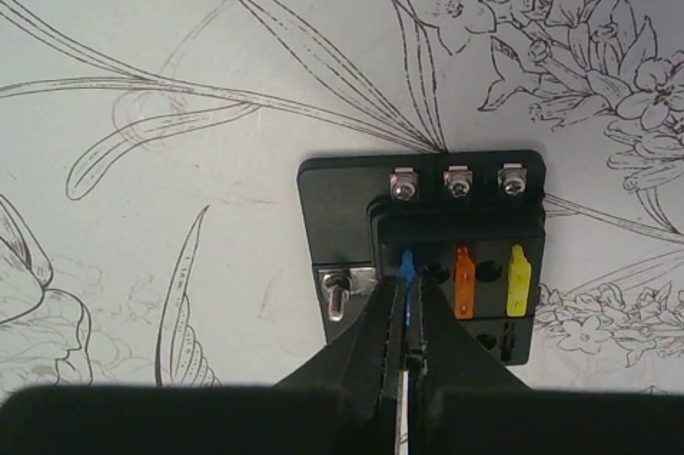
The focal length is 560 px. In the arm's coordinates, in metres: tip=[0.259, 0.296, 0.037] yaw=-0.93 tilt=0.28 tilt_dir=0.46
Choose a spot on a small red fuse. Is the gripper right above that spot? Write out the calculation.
Small red fuse: at (464, 271)
Spot straight below the gripper: (391, 255)
Offset right in the image ≈ 0.021 m
Offset up in the image ≈ -0.004 m
Image right, in the arm's axes = (cos(yaw), sin(yaw)) = (cos(-0.93), sin(-0.93)) = (0.598, -0.802)
Image up, in the arm's axes = (-sin(yaw), cos(yaw)) = (0.802, 0.598)
Move = offset right × image right + offset up × image up = 0.021 × (0.598, -0.802) + (-0.004) × (0.802, 0.598) = (0.009, -0.019) m
Goal = tip + move = (0.259, 0.296) + (0.009, -0.019) = (0.268, 0.277) m
Length of the move = √(0.009² + (-0.019)²) = 0.021 m
Lined up (within 0.02 m)? 0.021 ≥ 0.02, so no
